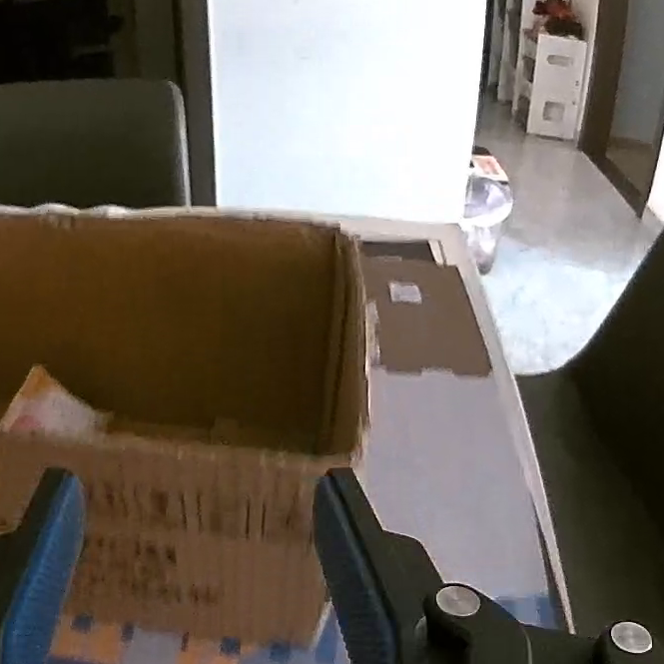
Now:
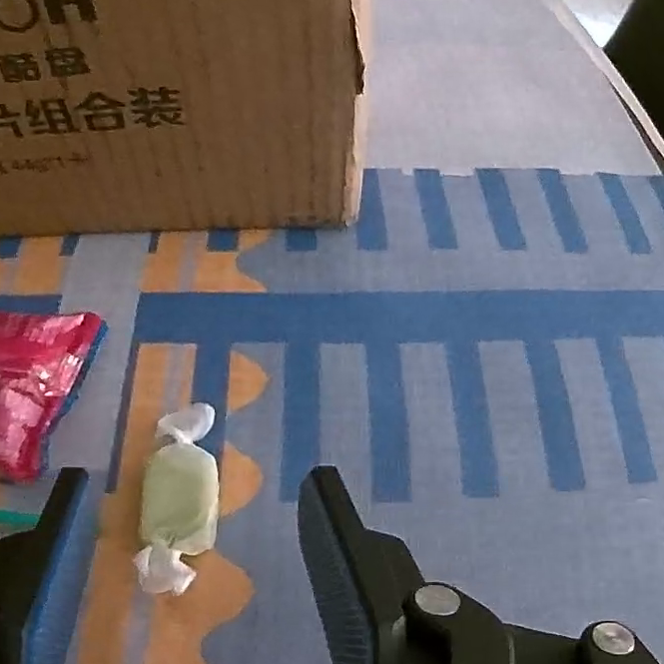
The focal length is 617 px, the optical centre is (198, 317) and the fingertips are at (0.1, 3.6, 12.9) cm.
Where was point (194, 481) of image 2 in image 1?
out of view
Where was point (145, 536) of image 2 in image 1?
out of view
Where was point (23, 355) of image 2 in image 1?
out of view
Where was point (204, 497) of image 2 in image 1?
out of view
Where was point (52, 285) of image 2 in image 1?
[114, 659]
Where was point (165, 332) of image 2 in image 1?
out of view
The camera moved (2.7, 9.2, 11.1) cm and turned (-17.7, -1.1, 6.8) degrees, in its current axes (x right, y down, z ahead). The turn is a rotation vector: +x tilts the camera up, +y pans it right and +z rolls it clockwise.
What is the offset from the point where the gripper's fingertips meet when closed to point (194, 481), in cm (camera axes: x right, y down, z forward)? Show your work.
Same point in image 1: out of view, so can't triangulate
Estimated depth ≈ 13.8 cm
Right of the camera = (x - centre x) × depth / focal length = (194 - 198) × 13.8 / 617 = -0.1 cm
Down from the camera = (y - centre y) × depth / focal length = (481 - 317) × 13.8 / 617 = 3.7 cm
Offset = (right, down, depth) - fingertips = (-0.1, 3.7, 13.8) - (0.1, 3.6, 12.9) = (-0.2, 0.1, 0.9) cm
Between the fingers? maybe
